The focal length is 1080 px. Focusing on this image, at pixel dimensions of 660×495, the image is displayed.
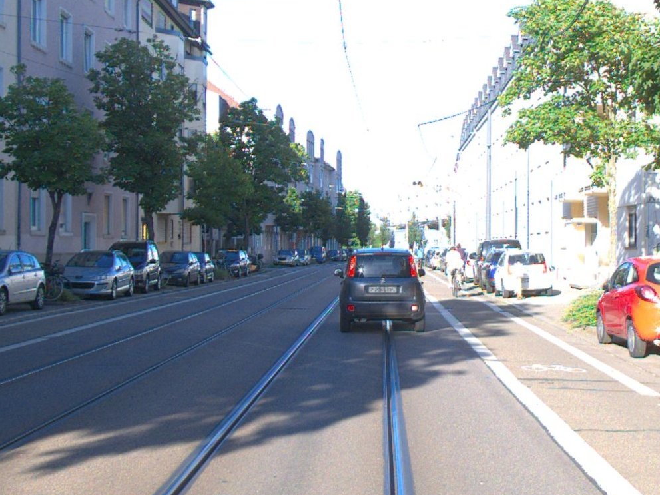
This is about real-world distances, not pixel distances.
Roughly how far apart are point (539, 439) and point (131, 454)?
3.20 meters

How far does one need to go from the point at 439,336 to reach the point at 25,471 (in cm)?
1181

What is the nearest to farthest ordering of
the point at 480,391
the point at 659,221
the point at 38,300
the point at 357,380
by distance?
the point at 480,391, the point at 357,380, the point at 38,300, the point at 659,221

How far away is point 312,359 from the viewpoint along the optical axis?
14.7 metres

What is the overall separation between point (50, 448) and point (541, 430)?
3.94m

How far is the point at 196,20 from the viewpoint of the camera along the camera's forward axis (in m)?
72.4

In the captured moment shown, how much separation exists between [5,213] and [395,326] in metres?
19.4

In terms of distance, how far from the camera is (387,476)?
716 centimetres

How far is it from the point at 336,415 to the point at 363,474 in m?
2.40

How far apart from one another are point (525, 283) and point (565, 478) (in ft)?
90.3

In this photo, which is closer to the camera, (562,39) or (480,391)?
(480,391)

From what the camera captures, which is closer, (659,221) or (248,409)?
(248,409)

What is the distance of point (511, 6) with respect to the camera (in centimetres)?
2427

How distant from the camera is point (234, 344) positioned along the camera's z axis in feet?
55.1

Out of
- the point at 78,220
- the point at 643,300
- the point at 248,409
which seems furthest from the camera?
the point at 78,220

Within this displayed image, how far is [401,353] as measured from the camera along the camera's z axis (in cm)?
1552

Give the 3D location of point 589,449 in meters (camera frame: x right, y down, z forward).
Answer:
(1.99, 1.48, 8.16)

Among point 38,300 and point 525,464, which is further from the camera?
point 38,300

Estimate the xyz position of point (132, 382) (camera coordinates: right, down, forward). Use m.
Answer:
(-2.22, 1.45, 12.39)

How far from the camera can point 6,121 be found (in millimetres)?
30866

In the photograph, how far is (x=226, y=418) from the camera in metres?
9.74

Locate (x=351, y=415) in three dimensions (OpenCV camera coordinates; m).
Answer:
(0.20, 1.44, 9.73)

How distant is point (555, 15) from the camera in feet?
76.0
